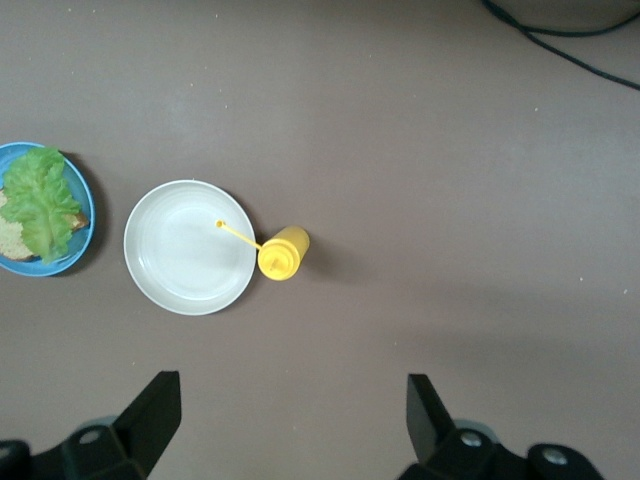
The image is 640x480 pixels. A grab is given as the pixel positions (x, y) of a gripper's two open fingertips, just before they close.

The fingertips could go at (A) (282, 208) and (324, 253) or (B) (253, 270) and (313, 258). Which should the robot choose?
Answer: B

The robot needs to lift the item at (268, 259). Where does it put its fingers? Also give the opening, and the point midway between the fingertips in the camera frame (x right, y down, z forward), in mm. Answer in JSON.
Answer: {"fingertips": [[257, 234], [302, 276]], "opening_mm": 72, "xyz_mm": [-49, 17, 452]}

